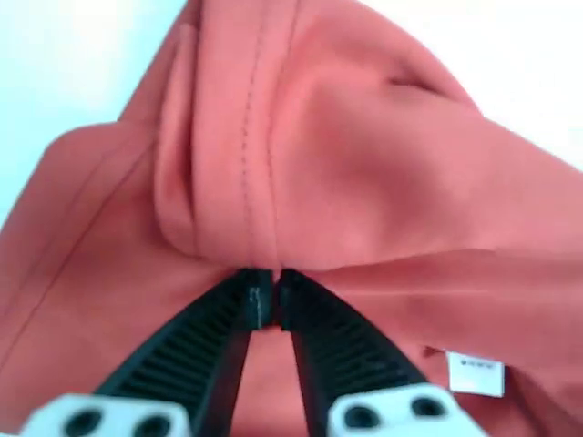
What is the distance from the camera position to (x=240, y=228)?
122mm

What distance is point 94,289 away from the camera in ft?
0.434

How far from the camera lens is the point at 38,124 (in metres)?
0.114

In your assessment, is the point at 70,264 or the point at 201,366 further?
the point at 70,264

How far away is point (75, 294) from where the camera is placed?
0.435 ft

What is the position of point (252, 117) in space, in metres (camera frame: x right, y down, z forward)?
(-0.010, -0.027, 0.111)

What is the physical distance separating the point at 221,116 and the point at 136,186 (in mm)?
35

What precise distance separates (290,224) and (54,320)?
84 millimetres

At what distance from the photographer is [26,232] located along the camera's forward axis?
0.124 metres

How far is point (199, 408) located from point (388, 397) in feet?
0.117

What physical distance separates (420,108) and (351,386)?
0.253 ft

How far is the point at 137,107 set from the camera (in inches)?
4.49

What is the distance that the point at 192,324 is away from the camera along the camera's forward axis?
101 mm

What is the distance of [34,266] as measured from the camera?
0.420ft

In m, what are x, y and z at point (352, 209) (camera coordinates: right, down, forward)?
(0.019, -0.003, 0.128)

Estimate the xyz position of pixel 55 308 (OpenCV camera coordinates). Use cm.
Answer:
(-7.7, 2.9, 13.4)

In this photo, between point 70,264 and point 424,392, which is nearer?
point 424,392

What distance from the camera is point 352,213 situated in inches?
5.05
